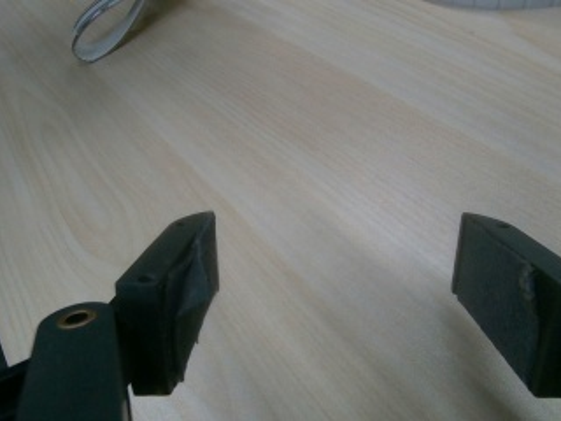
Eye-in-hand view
**If I'm looking through this camera, how far away is the surface at x=523, y=325? In cm, please. Roughly is fine. Number only.**
7

**what is distance between the surface at x=444, y=358 and the surface at x=530, y=242
In cm, please. Roughly is fine. Number only.**
6

**Please identify which of the surface at x=20, y=164 and the surface at x=430, y=325 is nearest the camera.**
surface at x=430, y=325

**Can you tell how far the surface at x=444, y=358 is from the camera? In cm, please. Roughly is fine. Number only.**
12

**Estimate the camera's range to the surface at x=44, y=255. In cm, please. Roughly is fine. Number only.**
20

